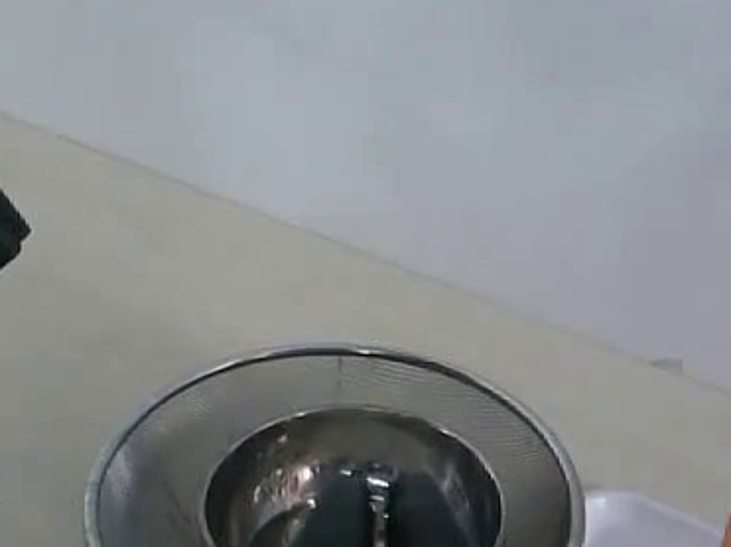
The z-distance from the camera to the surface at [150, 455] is 48.7 cm.
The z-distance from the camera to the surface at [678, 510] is 54.2 cm.
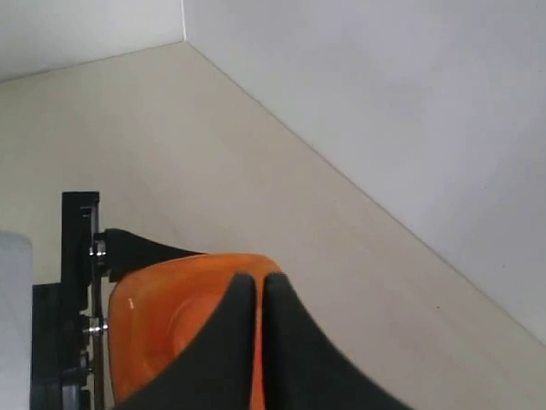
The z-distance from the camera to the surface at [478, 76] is 37.2 cm.
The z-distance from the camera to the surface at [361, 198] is 56.7 cm.
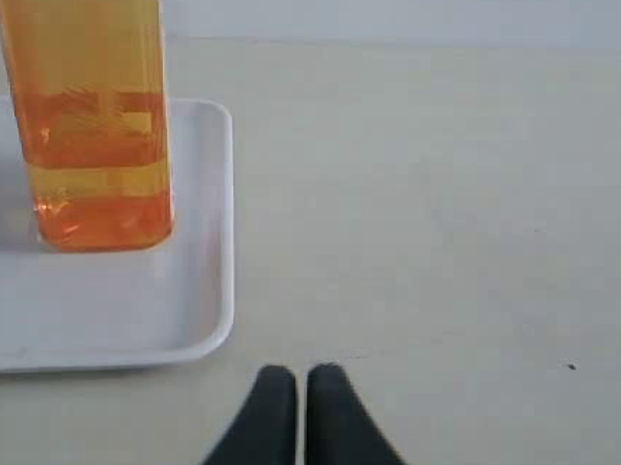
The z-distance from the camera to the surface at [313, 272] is 40.2 cm.
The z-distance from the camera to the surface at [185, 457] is 30.2 cm.
